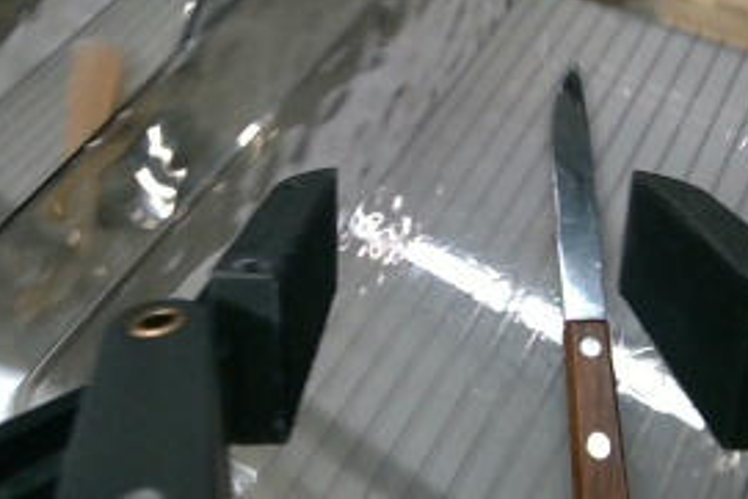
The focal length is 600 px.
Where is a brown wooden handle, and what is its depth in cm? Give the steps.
Location: (594, 423)
Edge pixels: (571, 412), (617, 406)
Apparent span = √((617 − 571)² + (412 − 406)²) = 46 px
Physical span ≈ 1.3 cm
Depth = focal length × physical span / apparent span = 600 × 1.3 / 46 = 17.0 cm
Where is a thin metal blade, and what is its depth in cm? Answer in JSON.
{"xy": [578, 235], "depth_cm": 21.0}
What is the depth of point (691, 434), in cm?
17.5
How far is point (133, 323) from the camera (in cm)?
6.7
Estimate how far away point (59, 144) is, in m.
0.266
